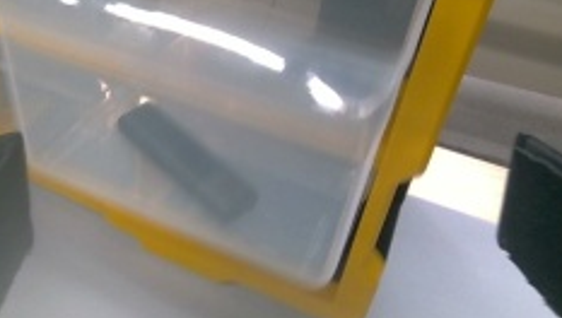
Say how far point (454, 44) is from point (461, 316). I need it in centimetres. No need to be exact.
around 18 cm
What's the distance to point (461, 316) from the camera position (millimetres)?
around 308 mm
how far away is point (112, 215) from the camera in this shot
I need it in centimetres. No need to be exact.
around 31 cm
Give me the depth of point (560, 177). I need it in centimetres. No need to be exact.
around 8 cm
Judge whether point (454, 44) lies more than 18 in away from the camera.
no
